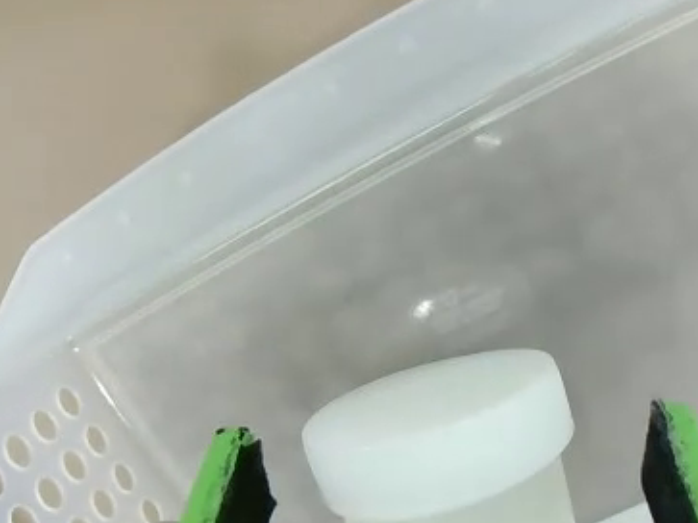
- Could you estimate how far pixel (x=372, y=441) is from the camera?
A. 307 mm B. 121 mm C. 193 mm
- B
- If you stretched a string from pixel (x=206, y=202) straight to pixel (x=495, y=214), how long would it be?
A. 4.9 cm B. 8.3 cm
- B
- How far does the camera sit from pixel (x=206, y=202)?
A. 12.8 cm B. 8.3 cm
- B
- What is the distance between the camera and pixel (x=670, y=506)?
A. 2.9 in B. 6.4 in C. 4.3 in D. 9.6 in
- C
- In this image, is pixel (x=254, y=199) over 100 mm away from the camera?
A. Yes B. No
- B
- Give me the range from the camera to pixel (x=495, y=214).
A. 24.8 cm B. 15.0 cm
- B
